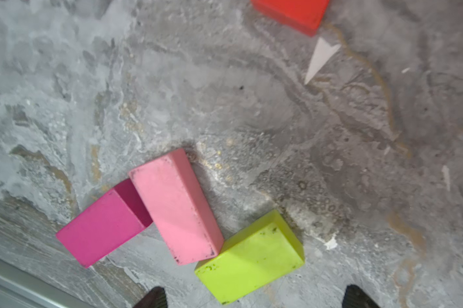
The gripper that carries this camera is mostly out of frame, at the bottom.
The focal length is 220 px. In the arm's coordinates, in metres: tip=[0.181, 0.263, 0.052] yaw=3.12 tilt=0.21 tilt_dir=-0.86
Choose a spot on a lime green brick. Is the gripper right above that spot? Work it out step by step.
Lime green brick: at (261, 254)
Spot straight below the gripper: (265, 256)
Error right in the picture ~ -0.002 m
Error up in the picture ~ 0.002 m
Picture right, in the arm's axes = (cos(yaw), sin(yaw)) = (cos(3.12), sin(3.12)) = (-1.000, 0.022)
Picture up, in the arm's axes = (-sin(yaw), cos(yaw)) = (-0.022, -1.000)
Move = error right * picture right + error up * picture up = -0.002 * (-1.000, 0.022) + 0.002 * (-0.022, -1.000) = (0.002, -0.002) m
Goal = tip + move = (0.181, 0.263) + (0.002, -0.002) = (0.183, 0.261) m
Distance to move = sqrt(0.002**2 + (-0.002)**2) = 0.003 m
Lined up (within 0.02 m)? 0.003 < 0.02, so yes
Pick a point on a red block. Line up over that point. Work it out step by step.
Red block: at (294, 2)
Spot straight below the gripper: (265, 256)
Error right in the picture ~ 0.010 m
Error up in the picture ~ 0.110 m
Picture right, in the arm's axes = (cos(yaw), sin(yaw)) = (cos(3.12), sin(3.12)) = (-1.000, 0.022)
Picture up, in the arm's axes = (-sin(yaw), cos(yaw)) = (-0.022, -1.000)
Move = error right * picture right + error up * picture up = 0.010 * (-1.000, 0.022) + 0.110 * (-0.022, -1.000) = (-0.012, -0.110) m
Goal = tip + move = (0.181, 0.263) + (-0.012, -0.110) = (0.169, 0.153) m
Distance to move = sqrt((-0.012)**2 + (-0.110)**2) = 0.111 m
Lined up already (within 0.02 m)? 0.111 >= 0.02, so no
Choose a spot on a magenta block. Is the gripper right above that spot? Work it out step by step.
Magenta block: at (115, 218)
Spot straight below the gripper: (265, 256)
Error right in the picture ~ -0.087 m
Error up in the picture ~ 0.015 m
Picture right, in the arm's axes = (cos(yaw), sin(yaw)) = (cos(3.12), sin(3.12)) = (-1.000, 0.022)
Picture up, in the arm's axes = (-sin(yaw), cos(yaw)) = (-0.022, -1.000)
Move = error right * picture right + error up * picture up = -0.087 * (-1.000, 0.022) + 0.015 * (-0.022, -1.000) = (0.087, -0.017) m
Goal = tip + move = (0.181, 0.263) + (0.087, -0.017) = (0.268, 0.246) m
Distance to move = sqrt(0.087**2 + (-0.017)**2) = 0.089 m
Lined up (within 0.02 m)? 0.089 >= 0.02, so no
